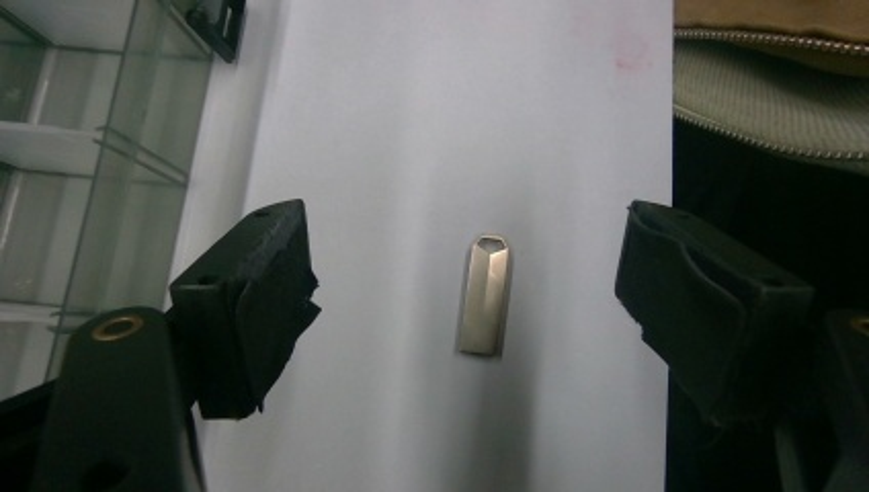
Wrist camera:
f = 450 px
Query: Tell me how wide the small metal USB stick is. (in cm)
Result: 1.5 cm
Query: Measure the small metal USB stick for me, longest side.
[1] 7.8 cm [2] 3.8 cm [3] 15.7 cm [4] 1.9 cm
Result: [2] 3.8 cm
Query: Camera distance of the small metal USB stick?
[1] 49.5 cm [2] 91.6 cm [3] 26.7 cm [4] 14.4 cm
Result: [4] 14.4 cm
